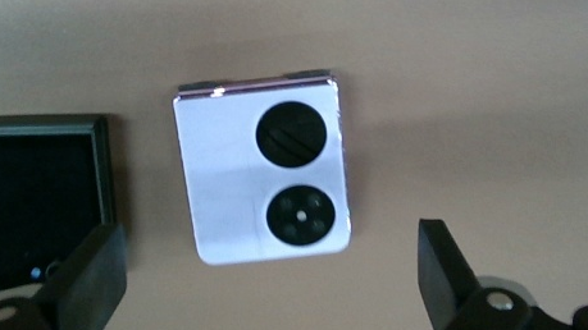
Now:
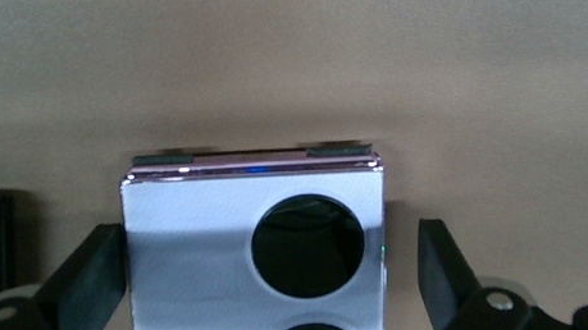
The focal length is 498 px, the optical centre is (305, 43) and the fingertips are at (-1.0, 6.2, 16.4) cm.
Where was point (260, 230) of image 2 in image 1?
[260, 124]
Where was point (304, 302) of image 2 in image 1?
[292, 171]
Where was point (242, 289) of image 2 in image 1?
[252, 165]
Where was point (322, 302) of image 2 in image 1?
[303, 170]
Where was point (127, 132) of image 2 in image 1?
[174, 72]
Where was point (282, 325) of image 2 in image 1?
[279, 187]
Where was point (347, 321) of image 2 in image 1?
[321, 183]
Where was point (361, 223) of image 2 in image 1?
[324, 118]
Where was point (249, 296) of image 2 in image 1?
[256, 169]
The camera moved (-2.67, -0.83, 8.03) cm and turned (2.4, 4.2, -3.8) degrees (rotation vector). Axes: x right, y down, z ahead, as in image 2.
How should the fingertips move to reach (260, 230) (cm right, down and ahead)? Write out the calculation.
Same point in image 1: (260, 124)
Lens distortion: small
With the camera's turn undone = (260, 124) rotated by (-2.4, -4.2, 3.8) degrees = (216, 142)
Shift in y = 142 - 230 = -88 px
Pixels from centre = 142 - 43 = 99 px
Depth = (focal length × move down - pixels from centre × move ahead) / shift = (498 × (-0.83) - 99 × 8.03) / (-88) = (-413.34 - 794.97) / (-88) = -1208.31 / (-88) = 13.7 cm
Right of the camera = (x - centre x) × depth / focal length = (260 - 305) × 13.7 / 498 = -1.2 cm
Down from the camera = (y - centre y) × depth / focal length = (230 - 43) × 13.7 / 498 = 5.1 cm
From the fingertips = (right, down, depth) - fingertips = (-1.2, 5.1, 13.7) - (-1.0, 6.2, 16.4) = (-0.2, -1.1, -2.7) cm
If I closed now, would that point be between the fingertips? maybe
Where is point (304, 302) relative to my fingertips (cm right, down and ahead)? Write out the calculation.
Same point in image 1: (292, 171)
Lens distortion: small
With the camera's turn undone = (292, 171) rotated by (-2.4, -4.2, 3.8) degrees = (246, 192)
Shift in y = 192 - 302 = -110 px
Pixels from centre = 192 - 43 = 149 px
Depth = (focal length × move down - pixels from centre × move ahead) / shift = (498 × (-0.83) - 149 × 8.03) / (-110) = (-413.34 - 1196.47) / (-110) = -1609.81 / (-110) = 14.6 cm
Right of the camera = (x - centre x) × depth / focal length = (304 - 305) × 14.6 / 498 = 0.0 cm
Down from the camera = (y - centre y) × depth / focal length = (302 - 43) × 14.6 / 498 = 7.6 cm
From the fingertips = (right, down, depth) - fingertips = (0.0, 7.6, 14.6) - (-1.0, 6.2, 16.4) = (1.0, 1.4, -1.8) cm
If I closed now, would that point be between the fingertips? maybe
